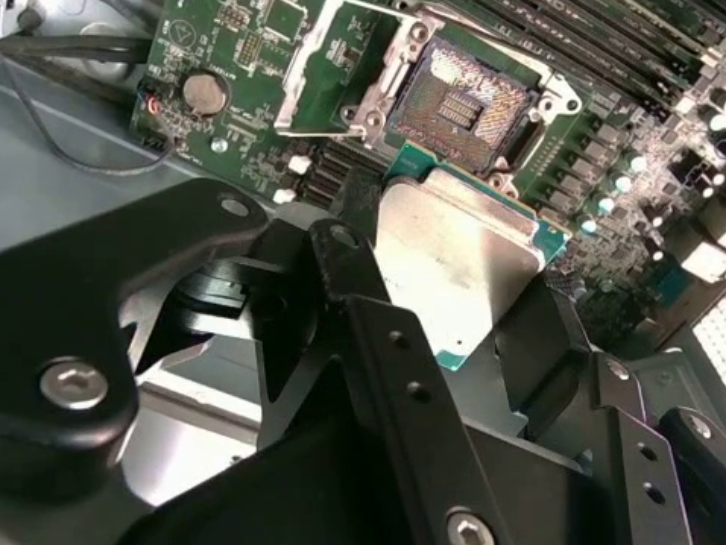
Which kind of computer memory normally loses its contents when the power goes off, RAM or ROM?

RAM

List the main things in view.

Green circuit board, silvery chip, black gripper, round battery, dark cable

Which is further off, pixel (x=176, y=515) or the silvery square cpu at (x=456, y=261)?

the silvery square cpu at (x=456, y=261)

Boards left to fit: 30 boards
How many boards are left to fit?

30 boards

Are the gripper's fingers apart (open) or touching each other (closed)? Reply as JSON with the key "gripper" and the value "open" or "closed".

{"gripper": "open"}

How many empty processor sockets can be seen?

There is one empty processor socket.

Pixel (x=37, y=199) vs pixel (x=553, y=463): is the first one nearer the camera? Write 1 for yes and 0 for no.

0

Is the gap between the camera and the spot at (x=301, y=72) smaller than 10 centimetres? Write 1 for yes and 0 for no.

0

